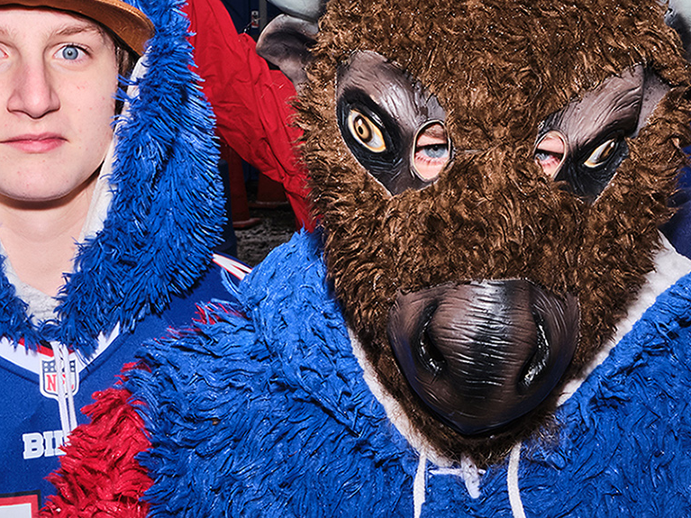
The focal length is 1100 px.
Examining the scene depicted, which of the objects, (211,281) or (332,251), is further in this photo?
(211,281)

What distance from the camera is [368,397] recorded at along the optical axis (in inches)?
52.4

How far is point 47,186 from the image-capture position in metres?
1.81

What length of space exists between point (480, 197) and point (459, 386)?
210mm

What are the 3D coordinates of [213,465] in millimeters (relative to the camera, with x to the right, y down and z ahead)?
(-151, 245, 1354)

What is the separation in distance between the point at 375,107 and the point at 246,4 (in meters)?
11.0

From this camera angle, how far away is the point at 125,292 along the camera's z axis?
6.21 feet

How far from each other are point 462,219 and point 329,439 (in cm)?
33

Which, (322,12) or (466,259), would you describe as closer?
(466,259)

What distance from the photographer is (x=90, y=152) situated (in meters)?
1.86

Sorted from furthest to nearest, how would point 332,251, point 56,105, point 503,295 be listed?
point 56,105, point 332,251, point 503,295

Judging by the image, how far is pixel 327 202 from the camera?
1.36 meters

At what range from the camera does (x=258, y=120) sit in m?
4.34

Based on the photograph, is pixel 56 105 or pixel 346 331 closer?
pixel 346 331

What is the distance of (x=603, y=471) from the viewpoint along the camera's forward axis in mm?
1301

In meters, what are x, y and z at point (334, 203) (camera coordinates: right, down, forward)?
(-0.01, -0.07, 1.34)

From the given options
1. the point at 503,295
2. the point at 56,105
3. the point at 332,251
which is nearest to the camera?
the point at 503,295

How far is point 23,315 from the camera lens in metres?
1.86

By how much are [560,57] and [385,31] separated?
8.2 inches

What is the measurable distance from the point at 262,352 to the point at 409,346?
0.92 ft

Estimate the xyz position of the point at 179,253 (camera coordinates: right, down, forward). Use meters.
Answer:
(-0.27, -0.01, 1.91)

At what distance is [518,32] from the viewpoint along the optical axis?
4.06 ft

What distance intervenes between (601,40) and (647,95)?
0.12 meters
